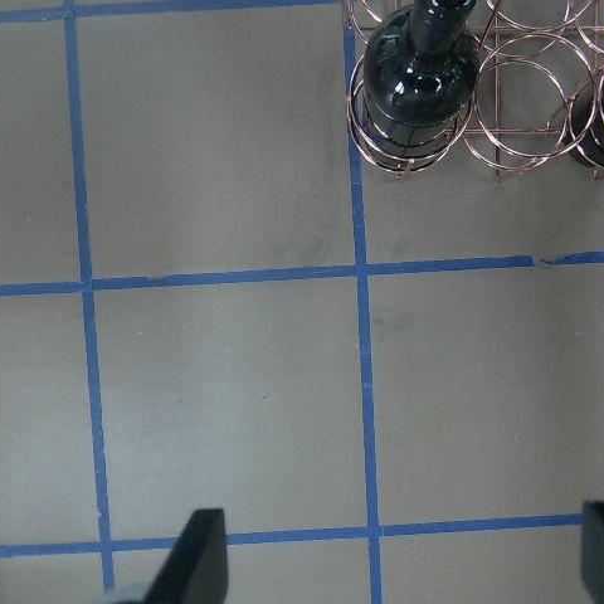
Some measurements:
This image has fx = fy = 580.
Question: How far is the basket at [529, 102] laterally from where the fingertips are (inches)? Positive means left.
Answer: -5.5

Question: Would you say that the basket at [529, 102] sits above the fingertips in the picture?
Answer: yes

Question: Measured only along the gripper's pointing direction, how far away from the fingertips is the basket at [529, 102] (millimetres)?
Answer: 372

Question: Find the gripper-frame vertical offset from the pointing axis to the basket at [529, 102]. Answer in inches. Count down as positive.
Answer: -7.9

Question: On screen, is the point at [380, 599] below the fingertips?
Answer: yes

